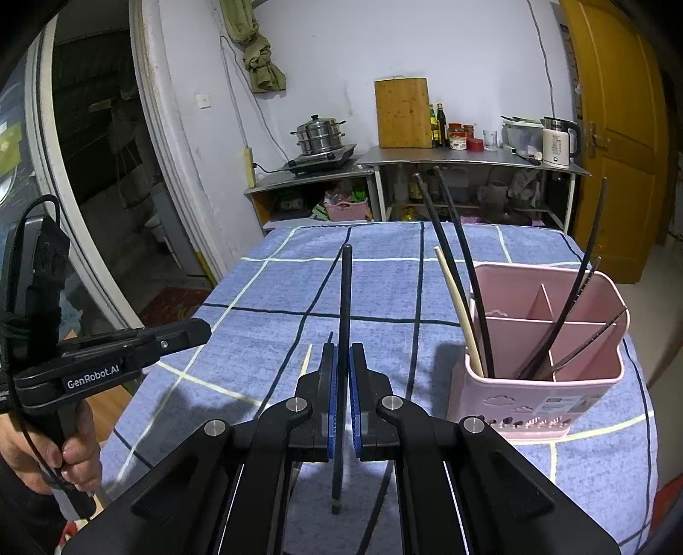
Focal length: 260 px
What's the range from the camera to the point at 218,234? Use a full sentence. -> The distance between the lens and the point at 218,234 is 1260 mm.
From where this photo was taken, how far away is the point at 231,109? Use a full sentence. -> The point at 231,109 lies at roughly 1129 mm from the camera.
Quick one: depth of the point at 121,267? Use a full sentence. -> From the lens, the point at 121,267 is about 2513 mm away.
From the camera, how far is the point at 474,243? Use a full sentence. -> The depth of the point at 474,243 is 455 mm.
